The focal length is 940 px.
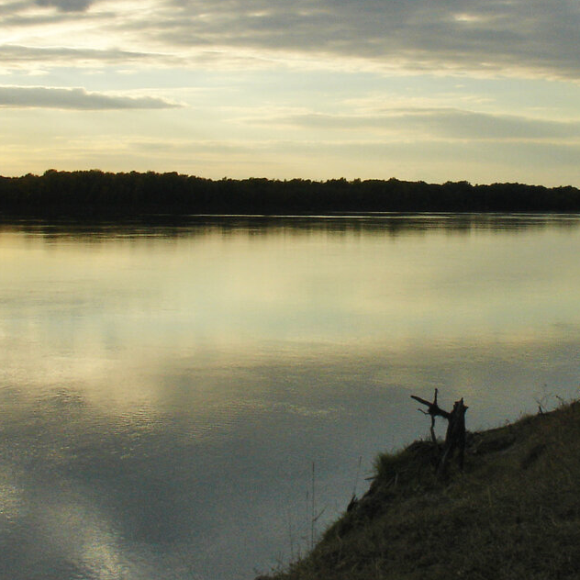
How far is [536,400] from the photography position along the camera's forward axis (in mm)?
14789

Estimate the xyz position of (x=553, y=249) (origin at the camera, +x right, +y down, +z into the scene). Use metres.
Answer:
(14.48, -2.21, 50.76)

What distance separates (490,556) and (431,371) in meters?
11.2

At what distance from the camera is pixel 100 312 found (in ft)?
84.2

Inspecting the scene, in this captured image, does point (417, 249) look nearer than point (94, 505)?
No

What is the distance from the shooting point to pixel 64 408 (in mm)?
15218

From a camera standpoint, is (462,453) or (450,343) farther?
(450,343)

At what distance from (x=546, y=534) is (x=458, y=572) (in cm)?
76

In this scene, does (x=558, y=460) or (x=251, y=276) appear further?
(x=251, y=276)

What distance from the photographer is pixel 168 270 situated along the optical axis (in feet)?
124

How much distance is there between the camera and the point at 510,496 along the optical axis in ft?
24.9

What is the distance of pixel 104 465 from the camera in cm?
1214

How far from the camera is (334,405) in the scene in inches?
587

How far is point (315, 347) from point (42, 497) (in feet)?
32.2

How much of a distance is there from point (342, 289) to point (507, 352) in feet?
40.0

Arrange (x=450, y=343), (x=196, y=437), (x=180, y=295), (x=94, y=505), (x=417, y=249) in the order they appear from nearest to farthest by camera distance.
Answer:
(x=94, y=505) → (x=196, y=437) → (x=450, y=343) → (x=180, y=295) → (x=417, y=249)

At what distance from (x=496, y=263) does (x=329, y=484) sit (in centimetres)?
3094

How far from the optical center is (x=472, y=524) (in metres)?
7.12

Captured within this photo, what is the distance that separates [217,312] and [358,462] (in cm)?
1416

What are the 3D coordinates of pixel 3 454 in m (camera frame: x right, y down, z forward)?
(-3.70, 2.11, 12.81)

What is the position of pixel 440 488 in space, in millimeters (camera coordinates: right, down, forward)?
(1463, 1917, 9259)

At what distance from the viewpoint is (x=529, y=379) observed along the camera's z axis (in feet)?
53.9

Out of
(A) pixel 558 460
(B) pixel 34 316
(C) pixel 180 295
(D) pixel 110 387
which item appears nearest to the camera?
(A) pixel 558 460
